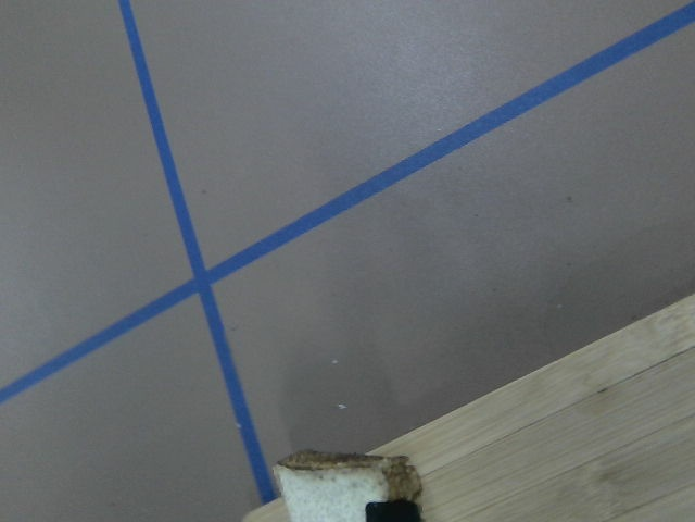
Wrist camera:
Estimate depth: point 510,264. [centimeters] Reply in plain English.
Relative to the camera, point 510,264 sits at a depth of 27.6cm.
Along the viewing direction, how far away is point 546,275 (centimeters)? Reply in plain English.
The distance between the camera and point 546,275 comes out to 26.8cm.
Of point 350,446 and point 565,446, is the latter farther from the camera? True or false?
false
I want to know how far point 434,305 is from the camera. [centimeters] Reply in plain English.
Measured from the camera, point 434,305 is 29.0cm away.
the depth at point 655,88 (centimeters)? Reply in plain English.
Along the camera's viewing axis, point 655,88 is 26.2cm out.
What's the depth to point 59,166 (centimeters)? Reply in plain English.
The camera is separated from point 59,166 by 45.1cm.
